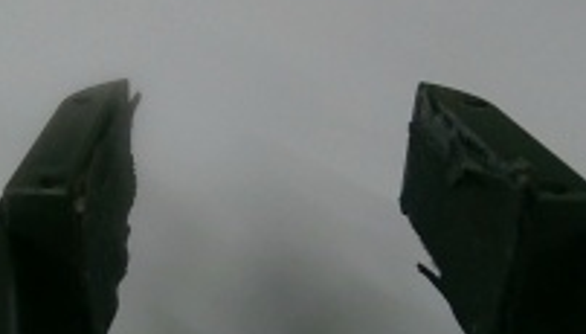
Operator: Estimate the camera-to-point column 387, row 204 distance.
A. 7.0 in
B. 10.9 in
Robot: A
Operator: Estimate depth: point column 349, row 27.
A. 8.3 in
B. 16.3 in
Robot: A
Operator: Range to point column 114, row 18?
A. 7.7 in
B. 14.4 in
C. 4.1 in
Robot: A
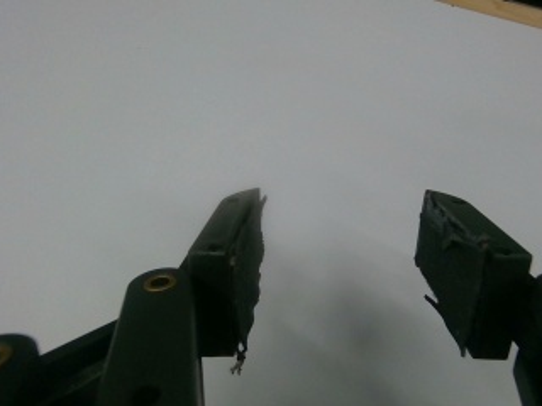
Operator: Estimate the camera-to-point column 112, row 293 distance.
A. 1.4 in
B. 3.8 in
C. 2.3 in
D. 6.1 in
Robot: D
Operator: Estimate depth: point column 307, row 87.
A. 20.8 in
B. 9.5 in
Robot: B
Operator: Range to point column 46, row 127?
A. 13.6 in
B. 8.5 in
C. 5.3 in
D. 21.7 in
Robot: B
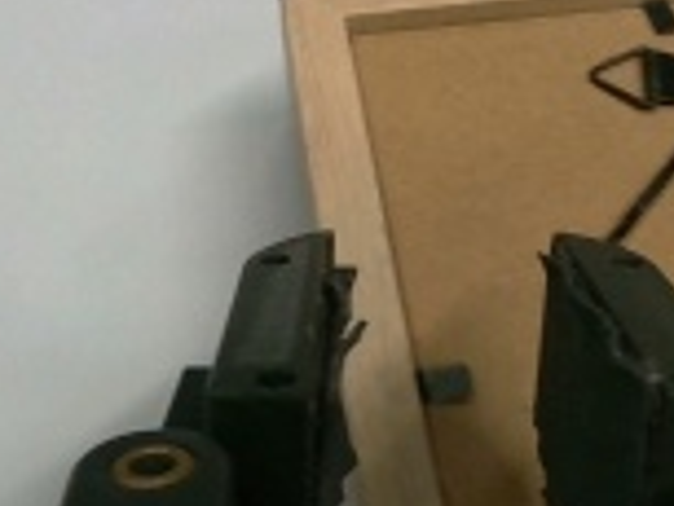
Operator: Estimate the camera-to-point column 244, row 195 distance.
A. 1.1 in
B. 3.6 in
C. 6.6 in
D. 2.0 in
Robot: C
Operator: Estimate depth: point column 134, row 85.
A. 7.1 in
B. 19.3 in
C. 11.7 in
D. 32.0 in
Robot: A
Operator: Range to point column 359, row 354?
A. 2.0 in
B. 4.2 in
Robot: B
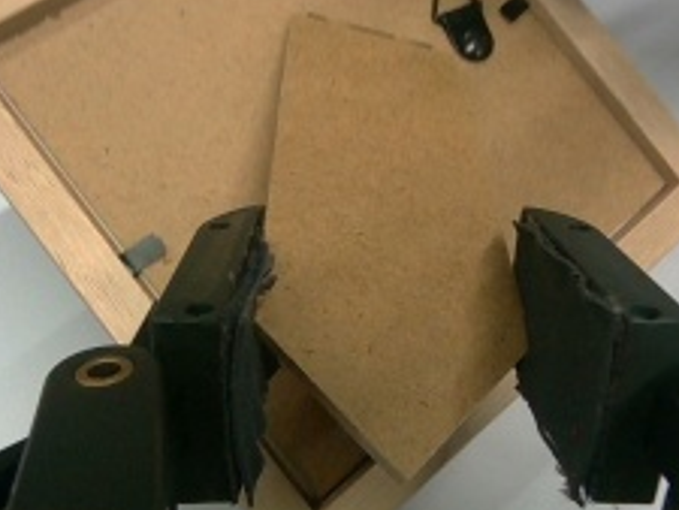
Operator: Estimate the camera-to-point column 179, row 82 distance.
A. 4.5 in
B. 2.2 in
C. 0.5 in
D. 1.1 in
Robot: A
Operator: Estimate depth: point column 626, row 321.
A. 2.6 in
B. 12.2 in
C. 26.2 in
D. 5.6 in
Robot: A
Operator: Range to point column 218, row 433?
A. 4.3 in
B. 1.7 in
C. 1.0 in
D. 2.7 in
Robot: D
